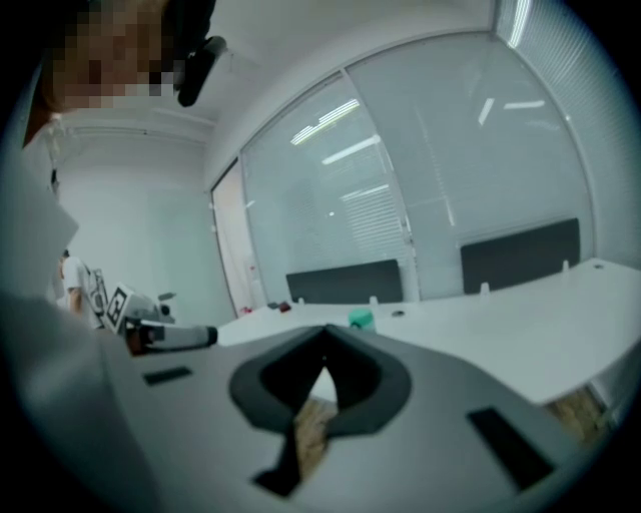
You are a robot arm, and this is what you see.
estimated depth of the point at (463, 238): 56.5 cm
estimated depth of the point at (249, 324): 91.4 cm
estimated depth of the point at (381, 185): 74.3 cm
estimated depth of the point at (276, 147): 108.7 cm
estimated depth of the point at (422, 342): 42.0 cm
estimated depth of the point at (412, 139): 60.9 cm
